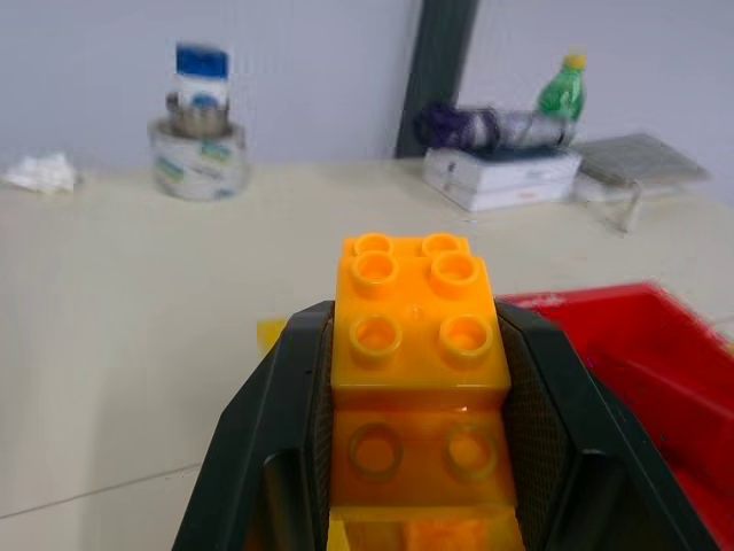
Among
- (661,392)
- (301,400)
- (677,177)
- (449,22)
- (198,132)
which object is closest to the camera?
(301,400)

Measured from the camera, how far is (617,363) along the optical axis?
0.805 feet

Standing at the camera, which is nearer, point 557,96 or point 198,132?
point 198,132

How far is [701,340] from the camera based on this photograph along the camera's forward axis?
24.2 centimetres

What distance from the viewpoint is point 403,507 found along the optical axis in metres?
0.071

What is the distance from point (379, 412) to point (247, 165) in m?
0.449

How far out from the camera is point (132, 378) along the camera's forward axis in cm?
25.6

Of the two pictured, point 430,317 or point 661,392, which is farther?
point 661,392

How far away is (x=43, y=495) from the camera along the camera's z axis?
0.643ft

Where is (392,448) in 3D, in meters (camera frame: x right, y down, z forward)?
(0.005, 0.029, 0.076)

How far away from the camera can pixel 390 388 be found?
0.246ft

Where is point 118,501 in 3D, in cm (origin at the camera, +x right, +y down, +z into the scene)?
(-10.9, 10.0, 19.9)

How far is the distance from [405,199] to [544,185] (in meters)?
0.177

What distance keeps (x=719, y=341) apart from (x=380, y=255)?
238 mm

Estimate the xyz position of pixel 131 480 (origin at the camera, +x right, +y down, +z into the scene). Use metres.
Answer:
(-0.108, 0.095, 0.207)

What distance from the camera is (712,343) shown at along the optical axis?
0.237 metres

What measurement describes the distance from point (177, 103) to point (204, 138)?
0.039 m

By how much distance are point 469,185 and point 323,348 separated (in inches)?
17.91

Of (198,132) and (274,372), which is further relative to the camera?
(198,132)

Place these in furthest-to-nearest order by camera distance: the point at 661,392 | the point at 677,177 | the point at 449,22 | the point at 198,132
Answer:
the point at 449,22 → the point at 677,177 → the point at 198,132 → the point at 661,392

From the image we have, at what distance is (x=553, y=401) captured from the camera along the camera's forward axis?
6.2 centimetres

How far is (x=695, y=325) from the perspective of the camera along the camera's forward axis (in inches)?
9.76

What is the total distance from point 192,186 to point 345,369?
41.3 centimetres
